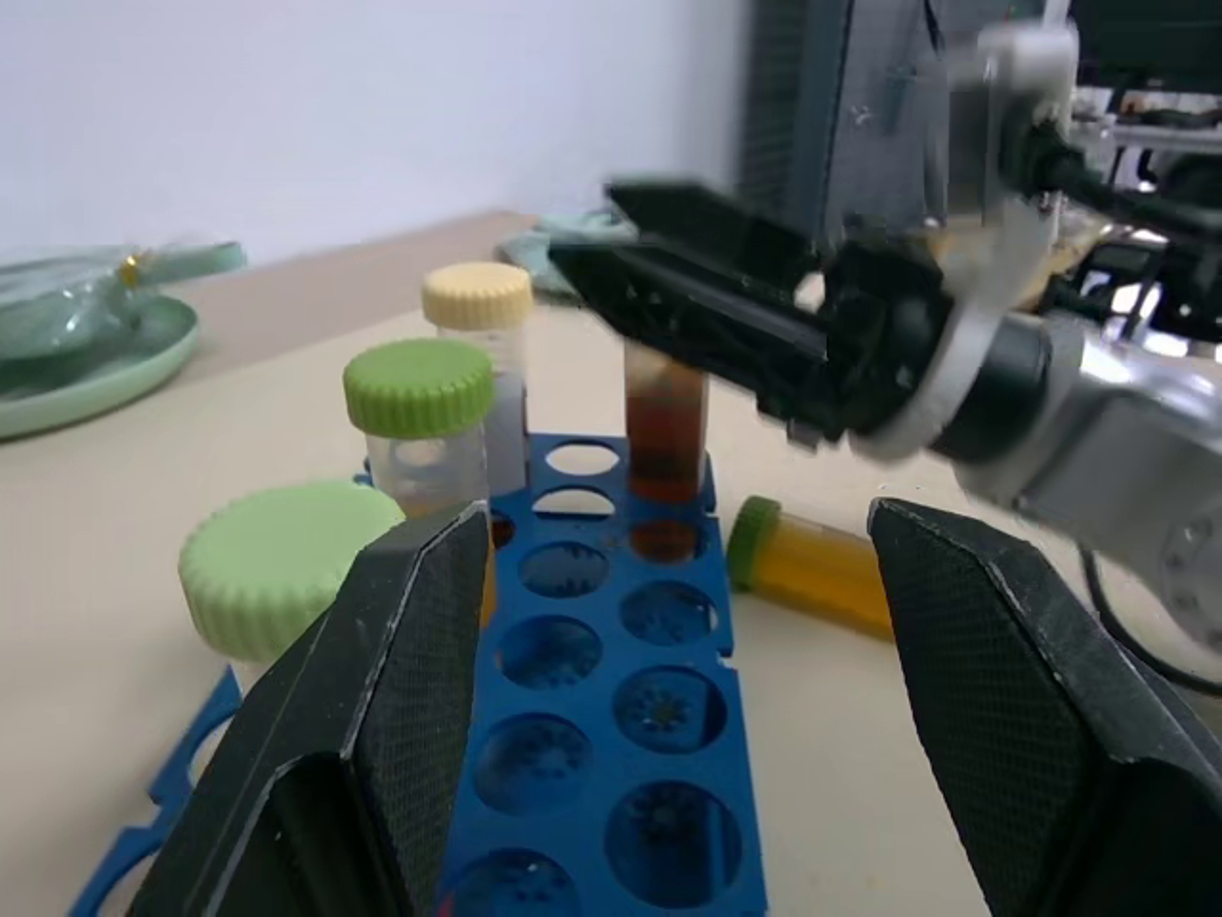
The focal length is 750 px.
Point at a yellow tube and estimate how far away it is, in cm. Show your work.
Location: (821, 575)
Opposite edges: (803, 611), (832, 528)
Apparent size = √((832 − 803)² + (611 − 528)²) = 88 px
True size ≈ 3.3 cm
Depth = focal length × true size / apparent size = 750 × 3.3 / 88 = 28.1 cm
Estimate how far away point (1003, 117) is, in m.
0.176
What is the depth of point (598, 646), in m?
0.200
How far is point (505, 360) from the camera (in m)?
0.238
